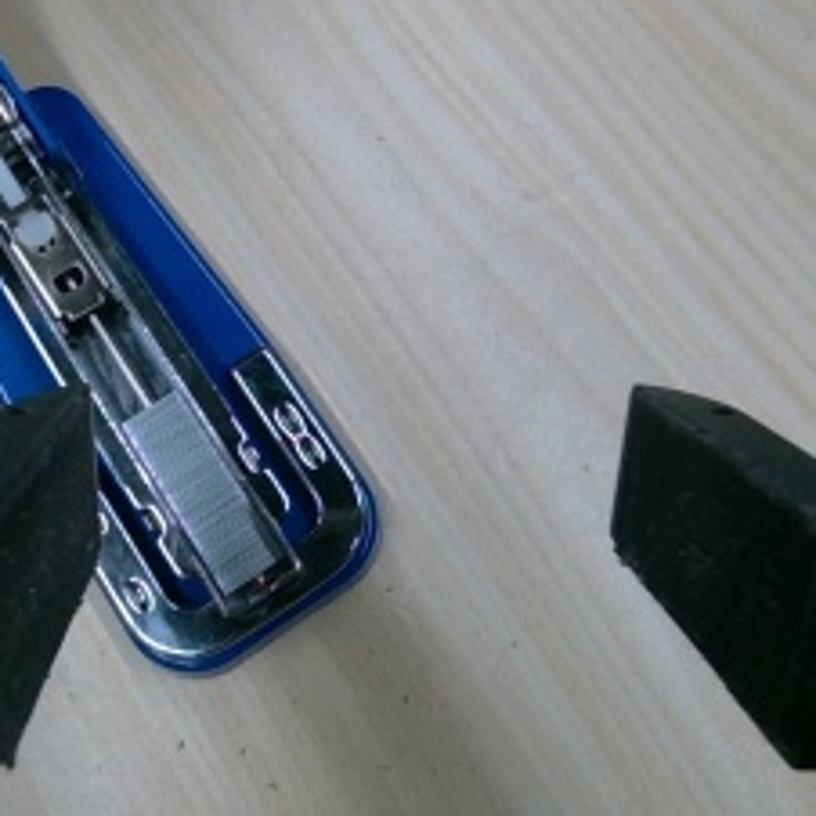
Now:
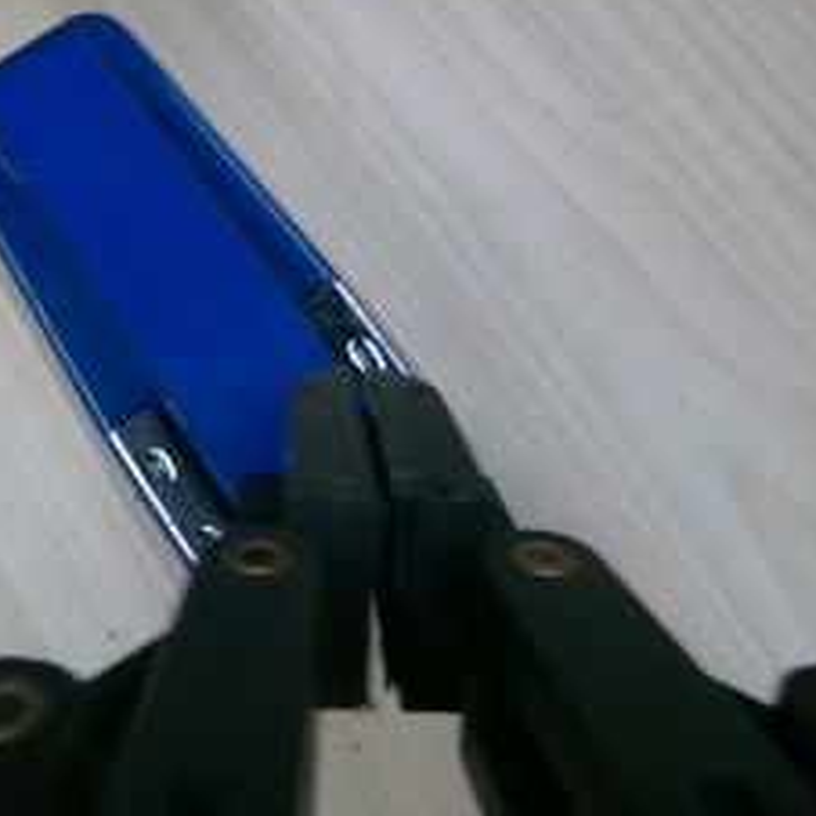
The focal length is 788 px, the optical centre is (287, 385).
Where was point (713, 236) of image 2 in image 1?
[621, 311]
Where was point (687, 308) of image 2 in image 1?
[595, 378]
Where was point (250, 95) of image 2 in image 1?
[198, 166]
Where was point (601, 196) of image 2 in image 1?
[519, 271]
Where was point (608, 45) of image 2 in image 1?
[531, 129]
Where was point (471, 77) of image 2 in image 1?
[403, 156]
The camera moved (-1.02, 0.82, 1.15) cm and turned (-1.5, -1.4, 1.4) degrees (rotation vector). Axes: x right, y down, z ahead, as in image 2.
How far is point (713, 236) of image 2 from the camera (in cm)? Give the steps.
In image 1: (621, 311)
Lens distortion: small
Corrected for the turn = (621, 311) rotated by (1.5, 1.4, -1.4) degrees = (643, 281)
Shift in x = 643 - 713 = -70 px
Pixels from centre = 643 - 287 = 356 px
Depth = (focal length * move right - pixels from centre * move ahead) / shift = (788 * (-1.02) - 356 * 1.15) / (-70) = (-803.76 - 409.4) / (-70) = -1213.16 / (-70) = 17.3 cm
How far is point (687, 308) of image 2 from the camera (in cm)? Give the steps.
In image 1: (595, 378)
Lens distortion: small
Corrected for the turn = (595, 378) rotated by (1.5, 1.4, -1.4) degrees = (617, 349)
Shift in x = 617 - 687 = -70 px
Pixels from centre = 617 - 287 = 330 px
Depth = (focal length * move right - pixels from centre * move ahead) / shift = (788 * (-1.02) - 330 * 1.15) / (-70) = (-803.76 - 379.5) / (-70) = -1183.26 / (-70) = 16.9 cm
